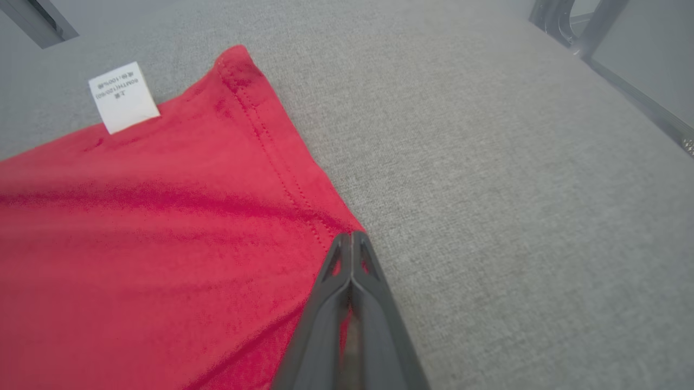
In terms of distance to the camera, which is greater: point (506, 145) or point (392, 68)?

Point (392, 68).

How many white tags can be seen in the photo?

Just one

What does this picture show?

A gripper's dark, pointed jaws reach toward a piece of red fabric with a white label, lying on a plain grey surface.

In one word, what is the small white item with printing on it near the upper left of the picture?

Label

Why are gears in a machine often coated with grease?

Grease reduces friction and wear where the gear teeth rub together.

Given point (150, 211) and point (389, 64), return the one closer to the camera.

Point (150, 211).

